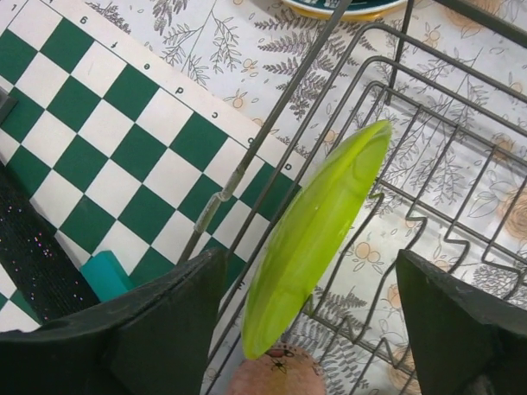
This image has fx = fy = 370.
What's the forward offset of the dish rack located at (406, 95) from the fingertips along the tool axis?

Approximately 17.7 centimetres.

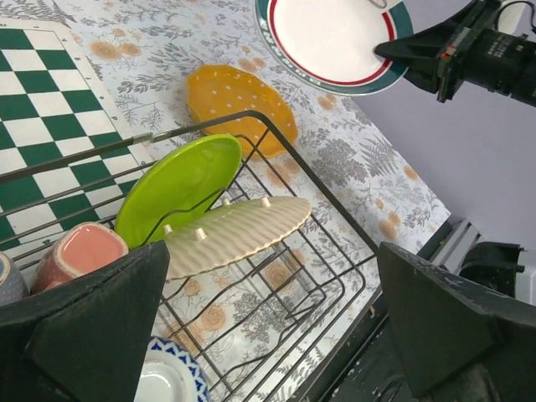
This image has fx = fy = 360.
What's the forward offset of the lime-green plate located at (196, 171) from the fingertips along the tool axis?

Approximately 16.0 centimetres.

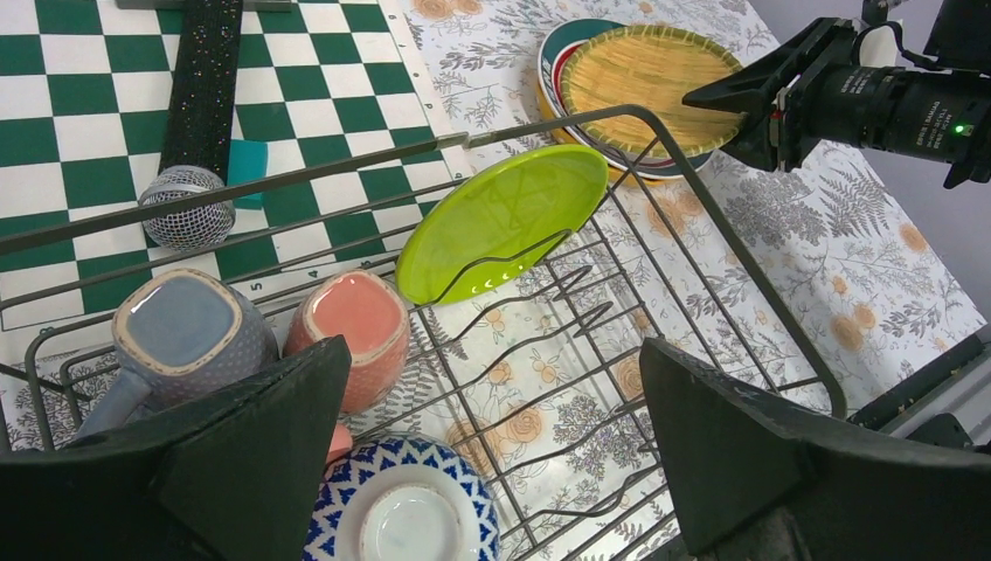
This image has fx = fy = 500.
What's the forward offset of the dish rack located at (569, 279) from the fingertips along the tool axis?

Approximately 19.1 centimetres.

